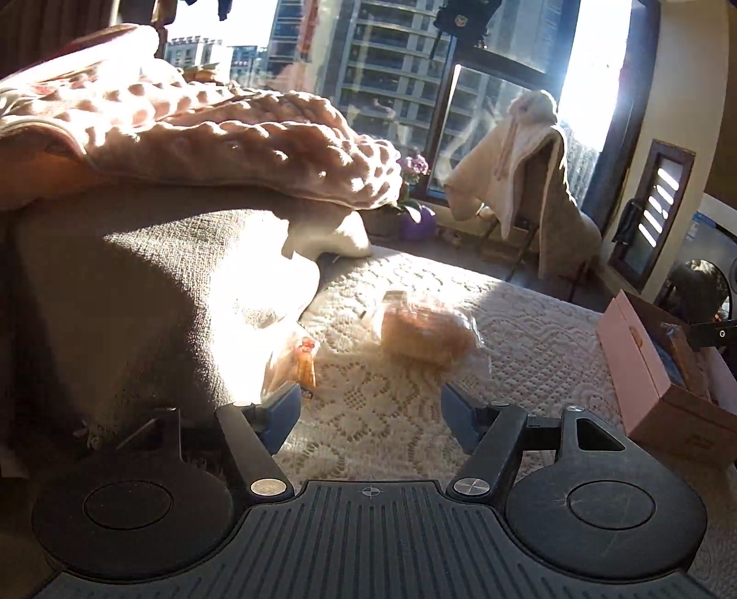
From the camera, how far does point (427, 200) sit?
2088 millimetres

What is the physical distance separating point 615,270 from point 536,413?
2.262 m

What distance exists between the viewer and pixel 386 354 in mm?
274

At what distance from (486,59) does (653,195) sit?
52.69 inches

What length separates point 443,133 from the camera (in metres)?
1.926

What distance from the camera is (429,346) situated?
0.253 m

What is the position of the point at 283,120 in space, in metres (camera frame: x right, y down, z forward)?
(-0.066, -0.141, 0.234)

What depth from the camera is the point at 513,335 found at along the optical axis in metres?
0.337

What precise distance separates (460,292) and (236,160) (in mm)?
297

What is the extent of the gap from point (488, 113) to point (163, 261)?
2.305m

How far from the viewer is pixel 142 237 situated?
0.112m

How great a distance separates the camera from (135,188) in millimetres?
130

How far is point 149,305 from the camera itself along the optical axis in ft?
0.340

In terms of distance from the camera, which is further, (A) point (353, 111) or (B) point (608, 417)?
(A) point (353, 111)

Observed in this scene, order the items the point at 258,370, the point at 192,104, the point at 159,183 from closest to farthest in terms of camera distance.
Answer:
the point at 159,183 → the point at 258,370 → the point at 192,104

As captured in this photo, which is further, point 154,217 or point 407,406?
point 407,406

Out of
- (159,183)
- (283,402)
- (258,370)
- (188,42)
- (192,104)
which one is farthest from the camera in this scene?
(188,42)

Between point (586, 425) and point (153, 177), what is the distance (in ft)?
0.645

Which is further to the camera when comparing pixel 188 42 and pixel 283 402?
pixel 188 42

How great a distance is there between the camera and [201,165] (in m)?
0.143

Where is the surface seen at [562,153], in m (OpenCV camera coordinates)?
(0.798, -0.619, 1.166)

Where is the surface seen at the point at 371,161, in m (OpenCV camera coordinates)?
(0.001, -0.094, 0.215)

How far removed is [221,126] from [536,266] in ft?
6.106
